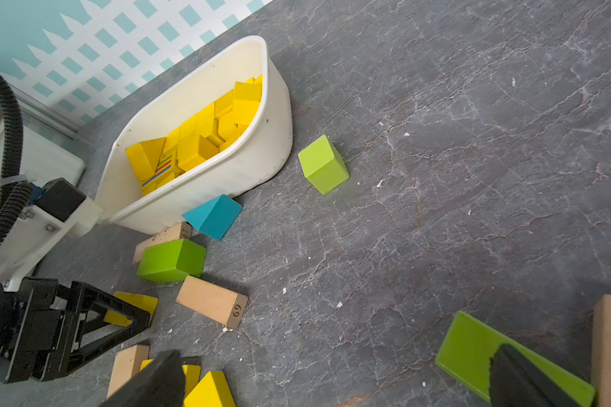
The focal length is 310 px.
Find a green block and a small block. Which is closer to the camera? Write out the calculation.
Green block: at (323, 165), depth ≈ 25.5 cm
Small block: at (172, 261), depth ≈ 29.5 cm
Depths: 25.5 < 29.5
Answer: green block
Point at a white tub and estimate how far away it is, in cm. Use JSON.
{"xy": [252, 159], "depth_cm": 28.6}
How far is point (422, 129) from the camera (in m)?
0.260
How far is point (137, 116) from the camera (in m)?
0.417
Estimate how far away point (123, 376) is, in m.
0.281
